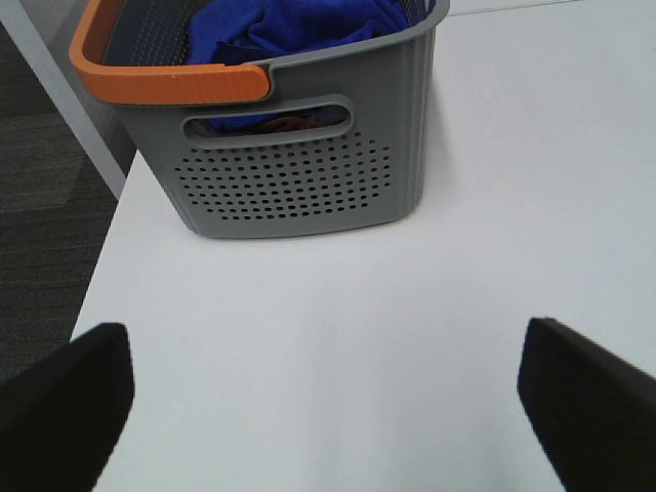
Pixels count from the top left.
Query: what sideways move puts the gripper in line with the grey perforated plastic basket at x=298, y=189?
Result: left by 18 millimetres
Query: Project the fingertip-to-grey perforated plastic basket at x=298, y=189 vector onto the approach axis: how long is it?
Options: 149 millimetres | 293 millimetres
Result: 293 millimetres
